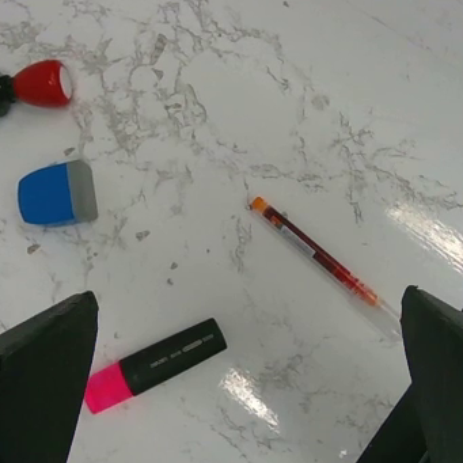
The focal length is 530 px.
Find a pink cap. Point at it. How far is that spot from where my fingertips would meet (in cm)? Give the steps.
Where the fingertips would meet: pixel (246, 303), depth ≈ 14.9 cm
Pink cap: pixel (106, 390), depth ≈ 36.6 cm
Ahead = object depth − fingertip depth = 36.6 − 14.9 = 21.7 cm
Right of the fingertips ≈ -9.9 cm
Down from the fingertips ≈ 8.7 cm
Total distance = √(ahead² + right² + down²) = √(21.7² + (-9.9)² + 8.7²) = 25.4 cm
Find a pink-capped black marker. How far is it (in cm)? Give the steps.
Pixel: (158, 363)
Opposite edges: (144, 349), (161, 382)
Size in the image = √((161 − 144)² + (382 − 349)²) = 37 px
Actual size ≈ 2.5 cm
Depth = focal length × actual size ÷ size in the image = 530 × 2.5 ÷ 37 = 35.8 cm
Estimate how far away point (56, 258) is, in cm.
40.0
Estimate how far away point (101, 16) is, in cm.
42.7
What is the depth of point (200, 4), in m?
0.421
